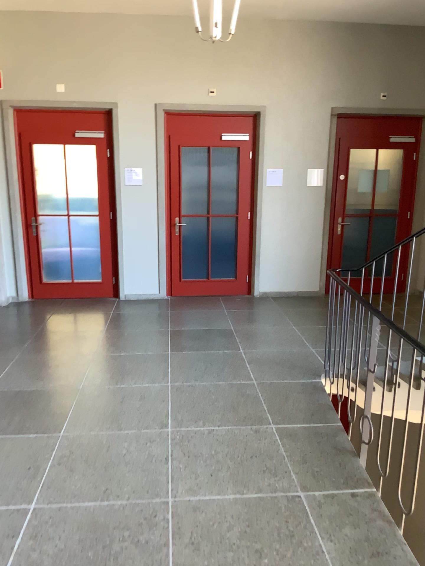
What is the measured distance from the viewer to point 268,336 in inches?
190

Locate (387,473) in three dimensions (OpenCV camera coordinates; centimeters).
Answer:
(89, 100, 237)

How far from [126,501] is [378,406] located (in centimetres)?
139

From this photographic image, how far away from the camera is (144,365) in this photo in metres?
4.09

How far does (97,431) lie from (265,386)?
135 cm

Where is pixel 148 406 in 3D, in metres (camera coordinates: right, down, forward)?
(-0.45, 0.93, 3.35)

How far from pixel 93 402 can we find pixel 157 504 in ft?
4.00

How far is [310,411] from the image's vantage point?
129 inches

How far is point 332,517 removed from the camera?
90.3 inches

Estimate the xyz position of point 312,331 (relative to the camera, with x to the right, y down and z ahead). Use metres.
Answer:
(1.07, 0.58, 4.97)

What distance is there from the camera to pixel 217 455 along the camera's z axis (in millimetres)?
2773

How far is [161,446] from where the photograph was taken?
9.37 ft

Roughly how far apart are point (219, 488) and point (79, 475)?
774 mm

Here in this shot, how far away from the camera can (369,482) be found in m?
2.55

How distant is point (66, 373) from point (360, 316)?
2.40 metres

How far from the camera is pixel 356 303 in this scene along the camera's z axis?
308 cm

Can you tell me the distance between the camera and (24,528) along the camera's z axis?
219 cm
